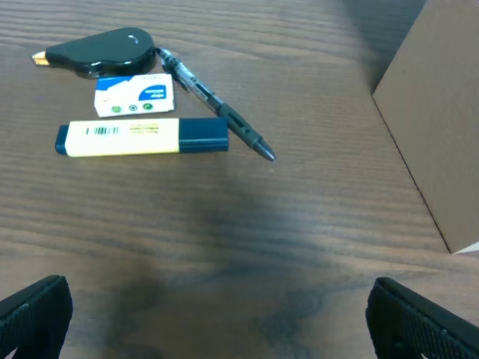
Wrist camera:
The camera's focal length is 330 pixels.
**Which would be longer on a tape measure, the black tape dispenser located at (113,53) or the blue-and-white eraser located at (129,95)?**
The black tape dispenser is bigger.

**Along its longest axis, how long is the highlighter located at (113,138)?**
Roughly 115 millimeters at its longest.

**Measure the straight-line distance from the highlighter located at (113,138) to the blue-and-white eraser located at (129,95).**
Around 38 millimeters.

**Could you estimate how far the blue-and-white eraser located at (129,95) is from the camera?**
The blue-and-white eraser located at (129,95) sits about 233 millimeters away.

